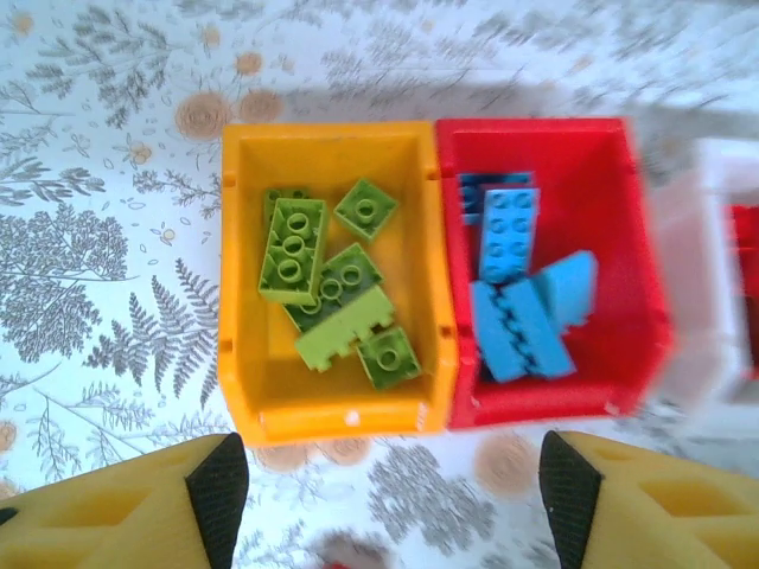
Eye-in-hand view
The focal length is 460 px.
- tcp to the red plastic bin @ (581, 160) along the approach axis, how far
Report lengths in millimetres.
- Around 239 mm to go.
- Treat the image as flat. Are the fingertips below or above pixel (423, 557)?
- The fingertips appear above pixel (423, 557) in the image.
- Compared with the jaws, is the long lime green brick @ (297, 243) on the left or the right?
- Looks like left.
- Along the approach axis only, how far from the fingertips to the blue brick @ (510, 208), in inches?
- 8.5 in ahead.
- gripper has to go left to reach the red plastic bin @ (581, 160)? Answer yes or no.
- No.
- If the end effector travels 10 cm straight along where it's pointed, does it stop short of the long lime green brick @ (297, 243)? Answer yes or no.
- Yes.
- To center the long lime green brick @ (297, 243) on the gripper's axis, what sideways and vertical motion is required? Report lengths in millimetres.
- Shift 56 mm to the left and 31 mm down.
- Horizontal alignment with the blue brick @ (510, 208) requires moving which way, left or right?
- From what I can see, right.
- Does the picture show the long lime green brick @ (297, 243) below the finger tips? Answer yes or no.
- No.
